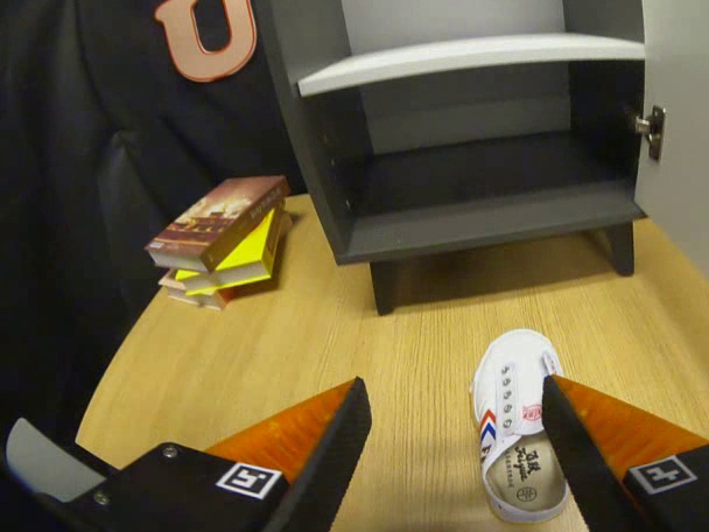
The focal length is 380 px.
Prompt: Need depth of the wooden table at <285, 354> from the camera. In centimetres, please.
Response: roughly 51.1 centimetres

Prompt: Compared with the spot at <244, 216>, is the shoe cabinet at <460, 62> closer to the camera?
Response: yes

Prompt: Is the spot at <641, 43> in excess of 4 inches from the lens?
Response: yes

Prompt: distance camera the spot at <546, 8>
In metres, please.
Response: roughly 0.400 metres

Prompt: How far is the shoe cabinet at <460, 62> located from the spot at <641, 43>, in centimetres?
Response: roughly 19.6 centimetres

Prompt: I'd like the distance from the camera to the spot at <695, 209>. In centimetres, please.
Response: roughly 23.3 centimetres

